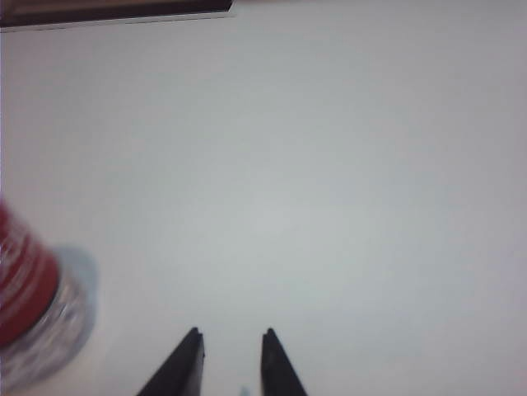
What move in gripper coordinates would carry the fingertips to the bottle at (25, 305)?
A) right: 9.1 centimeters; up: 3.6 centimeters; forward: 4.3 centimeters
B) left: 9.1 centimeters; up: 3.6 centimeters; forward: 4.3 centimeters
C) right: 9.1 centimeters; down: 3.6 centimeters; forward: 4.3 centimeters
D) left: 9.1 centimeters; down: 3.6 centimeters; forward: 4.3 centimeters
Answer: D)
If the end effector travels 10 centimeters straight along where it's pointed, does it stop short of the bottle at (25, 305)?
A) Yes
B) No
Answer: B)
